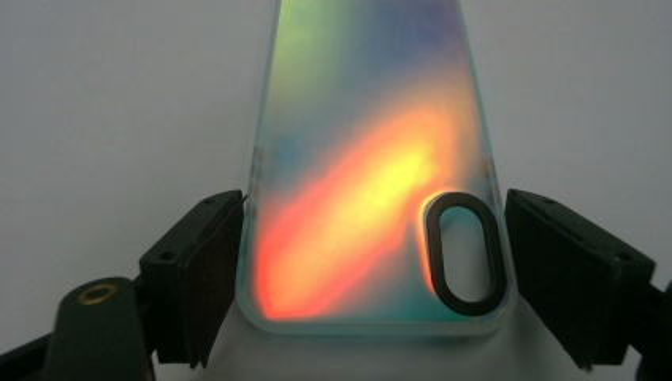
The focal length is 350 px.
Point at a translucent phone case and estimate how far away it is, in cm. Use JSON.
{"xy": [371, 178], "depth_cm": 10.0}
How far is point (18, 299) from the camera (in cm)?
10.0
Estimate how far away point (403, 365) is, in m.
0.083
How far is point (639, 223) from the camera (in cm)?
11.4
